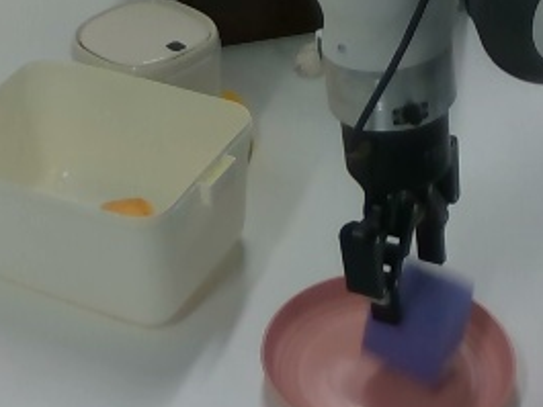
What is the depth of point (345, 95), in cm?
82.4
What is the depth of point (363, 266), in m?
0.87
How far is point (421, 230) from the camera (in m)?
0.96
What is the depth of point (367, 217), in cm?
87.2
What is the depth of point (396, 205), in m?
0.88
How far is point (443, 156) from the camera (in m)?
0.86
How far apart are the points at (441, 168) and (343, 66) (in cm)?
11.3
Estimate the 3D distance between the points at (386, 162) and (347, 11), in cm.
11.9
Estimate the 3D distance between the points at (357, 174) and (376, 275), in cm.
7.1
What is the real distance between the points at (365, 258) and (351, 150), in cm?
7.6
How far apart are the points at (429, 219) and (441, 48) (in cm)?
19.0
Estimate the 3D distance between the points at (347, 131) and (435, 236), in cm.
15.3
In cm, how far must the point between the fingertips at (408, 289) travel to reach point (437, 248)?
4.0
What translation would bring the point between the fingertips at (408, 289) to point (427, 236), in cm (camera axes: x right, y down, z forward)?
1.6, -4.1, 0.7
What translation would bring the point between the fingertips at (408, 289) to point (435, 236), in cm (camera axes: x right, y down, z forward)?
2.1, -4.1, 0.2
